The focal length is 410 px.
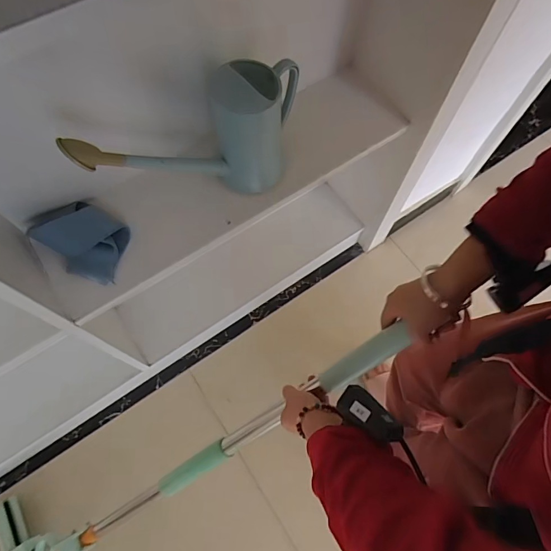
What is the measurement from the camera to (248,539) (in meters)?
1.088

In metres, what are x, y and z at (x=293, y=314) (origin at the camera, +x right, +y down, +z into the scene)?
(0.060, 0.126, 1.341)

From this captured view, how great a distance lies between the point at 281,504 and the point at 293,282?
0.647m

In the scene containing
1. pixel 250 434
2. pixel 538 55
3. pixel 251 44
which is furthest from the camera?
pixel 538 55

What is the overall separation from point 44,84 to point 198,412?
0.962m

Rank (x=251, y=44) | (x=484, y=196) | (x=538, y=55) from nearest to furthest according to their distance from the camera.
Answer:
(x=251, y=44) < (x=538, y=55) < (x=484, y=196)

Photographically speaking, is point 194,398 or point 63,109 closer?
point 63,109

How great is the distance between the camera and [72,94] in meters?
0.623

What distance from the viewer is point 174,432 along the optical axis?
1222mm

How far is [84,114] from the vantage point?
25.61 inches

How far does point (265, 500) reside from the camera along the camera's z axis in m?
1.126

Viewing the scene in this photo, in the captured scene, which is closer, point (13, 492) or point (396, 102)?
point (396, 102)

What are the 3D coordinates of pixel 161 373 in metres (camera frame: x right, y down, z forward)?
(-0.350, 0.300, 1.276)

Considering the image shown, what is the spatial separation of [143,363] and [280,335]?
1.406ft

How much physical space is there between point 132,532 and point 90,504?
0.137 meters

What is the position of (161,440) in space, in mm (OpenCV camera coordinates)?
(-328, 477, 1206)

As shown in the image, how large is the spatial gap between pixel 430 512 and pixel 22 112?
2.312 feet

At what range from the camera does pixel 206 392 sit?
1277 mm

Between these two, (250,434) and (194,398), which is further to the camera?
(194,398)

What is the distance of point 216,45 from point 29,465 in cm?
120.0

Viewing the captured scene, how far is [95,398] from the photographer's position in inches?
47.14

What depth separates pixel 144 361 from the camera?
3.728ft

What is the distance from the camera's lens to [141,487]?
113.3 cm
